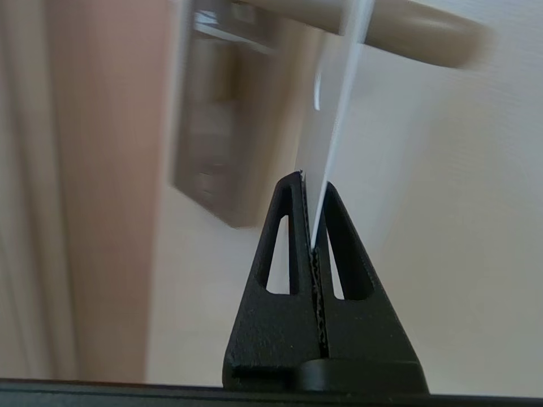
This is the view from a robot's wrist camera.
Tell me the distance from the camera to point 446,204.
(A) 167 millimetres
(B) 85 millimetres
(A)
Let me know the depth of point 250,111.
(A) 192 millimetres
(B) 121 millimetres
(A)
From the camera's point of view, how much farther is point 104,113 than point 482,329?
(A) 130 millimetres
(B) 66 millimetres
(C) 253 millimetres
(C)
depth of point 1,296
(A) 586 millimetres
(B) 380 millimetres
(A)
Check whether the distance from the camera to point 389,227 is below 350 millimetres.
(A) No
(B) Yes
(B)
Does point 4,192 lie beyond 200 millimetres of the camera?
(A) Yes
(B) No
(A)
